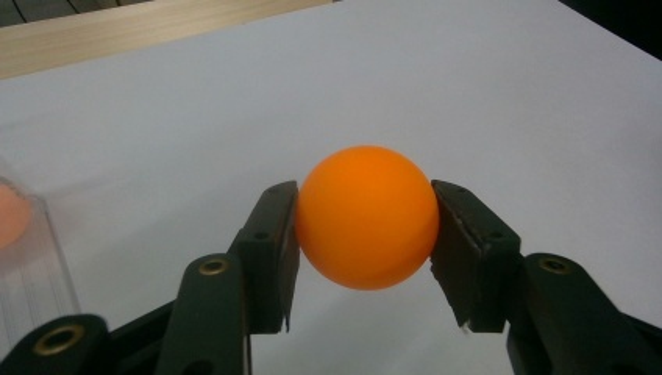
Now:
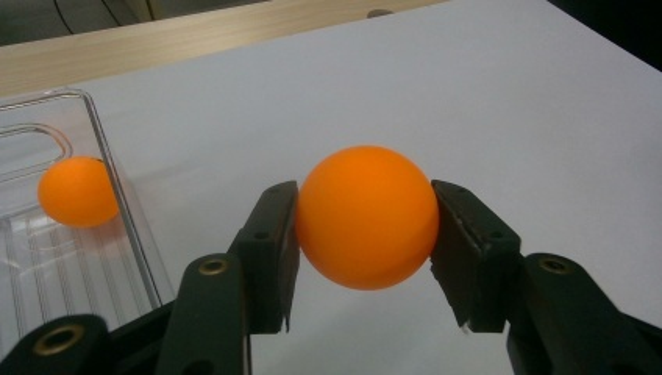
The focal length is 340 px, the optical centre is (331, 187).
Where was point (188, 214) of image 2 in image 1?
[111, 232]
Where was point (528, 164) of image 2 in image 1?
[507, 153]
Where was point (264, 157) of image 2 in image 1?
[206, 159]
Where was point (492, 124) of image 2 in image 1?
[467, 110]
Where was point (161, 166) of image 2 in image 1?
[82, 176]
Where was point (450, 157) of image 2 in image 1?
[420, 149]
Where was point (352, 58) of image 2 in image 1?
[311, 44]
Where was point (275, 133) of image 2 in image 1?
[220, 132]
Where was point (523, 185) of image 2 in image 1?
[502, 176]
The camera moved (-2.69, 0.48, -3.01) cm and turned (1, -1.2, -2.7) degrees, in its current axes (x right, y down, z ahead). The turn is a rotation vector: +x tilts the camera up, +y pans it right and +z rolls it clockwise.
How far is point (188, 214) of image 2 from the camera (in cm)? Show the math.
Same point in image 1: (111, 232)
Lens distortion: small
Without the rotation = (111, 232) rotated by (-1, 1.2, 2.7) degrees = (119, 227)
Shift in x = 119 - 188 = -69 px
Pixels from centre = 119 - 331 = -212 px
Depth = (focal length * move right - pixels from centre * move ahead) / shift = (340 * (-2.69) - (-212) * (-3.01)) / (-69) = (-914.6 - 638.12) / (-69) = -1552.72 / (-69) = 22.5 cm
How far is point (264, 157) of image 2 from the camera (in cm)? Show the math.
Same point in image 1: (206, 159)
Lens distortion: small
Without the rotation = (206, 159) rotated by (-1, 1.2, 2.7) degrees = (215, 160)
Shift in x = 215 - 264 = -49 px
Pixels from centre = 215 - 331 = -116 px
Depth = (focal length * move right - pixels from centre * move ahead) / shift = (340 * (-2.69) - (-116) * (-3.01)) / (-49) = (-914.6 - 349.16) / (-49) = -1263.76 / (-49) = 25.8 cm
